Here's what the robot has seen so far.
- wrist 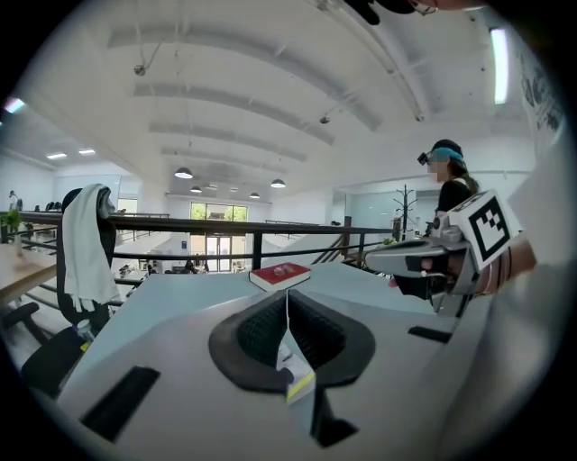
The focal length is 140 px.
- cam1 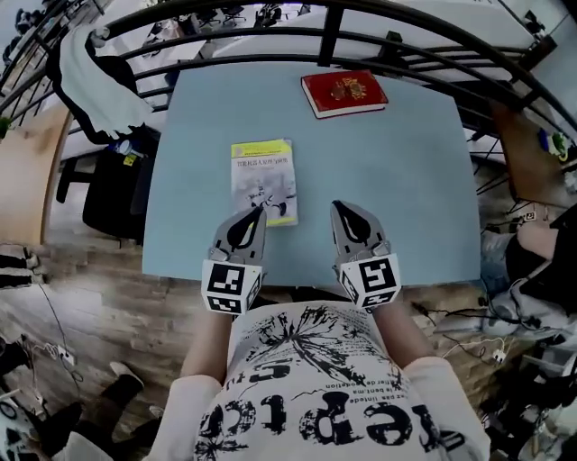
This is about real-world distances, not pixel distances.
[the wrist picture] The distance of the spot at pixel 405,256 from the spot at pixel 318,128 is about 4.395 meters.
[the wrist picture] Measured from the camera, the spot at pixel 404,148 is 2.371 meters away.
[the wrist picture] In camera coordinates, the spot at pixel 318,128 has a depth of 3.357 meters.
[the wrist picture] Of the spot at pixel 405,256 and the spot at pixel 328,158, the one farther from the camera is the spot at pixel 328,158.
